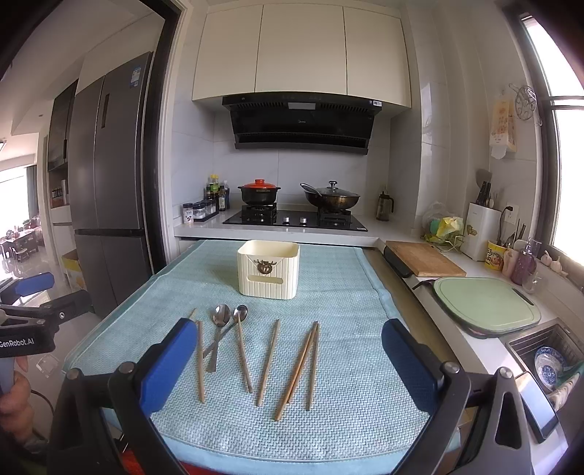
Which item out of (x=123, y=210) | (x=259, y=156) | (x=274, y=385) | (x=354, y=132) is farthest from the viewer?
(x=259, y=156)

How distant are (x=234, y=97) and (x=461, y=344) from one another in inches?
55.25

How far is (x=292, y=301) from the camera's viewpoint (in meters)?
0.60

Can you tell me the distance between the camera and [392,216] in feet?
4.45

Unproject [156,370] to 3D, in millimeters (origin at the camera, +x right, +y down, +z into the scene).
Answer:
(-53, 47, 69)

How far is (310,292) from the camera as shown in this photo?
0.65 metres

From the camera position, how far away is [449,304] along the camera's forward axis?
0.43 metres

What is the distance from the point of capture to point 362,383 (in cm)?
34.0

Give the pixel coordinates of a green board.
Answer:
[487,305]

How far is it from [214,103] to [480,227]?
1.58 m

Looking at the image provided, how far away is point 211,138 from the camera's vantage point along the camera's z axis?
1376mm

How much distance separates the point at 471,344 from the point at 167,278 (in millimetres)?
861

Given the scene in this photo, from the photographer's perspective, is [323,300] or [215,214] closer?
[323,300]

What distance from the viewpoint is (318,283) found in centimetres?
70.2

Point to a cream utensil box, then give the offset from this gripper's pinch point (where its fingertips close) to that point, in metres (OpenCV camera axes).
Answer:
(268, 269), offset (-0.052, 0.005, 0.447)

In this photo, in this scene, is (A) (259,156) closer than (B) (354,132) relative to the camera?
No

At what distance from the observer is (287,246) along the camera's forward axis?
676mm

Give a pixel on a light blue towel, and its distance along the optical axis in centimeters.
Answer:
(347, 303), 59.4 centimeters

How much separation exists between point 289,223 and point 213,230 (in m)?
0.39

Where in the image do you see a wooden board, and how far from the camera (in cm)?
[423,259], 69.1 cm

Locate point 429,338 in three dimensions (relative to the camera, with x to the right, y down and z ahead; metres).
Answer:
(0.341, 0.207, 0.440)
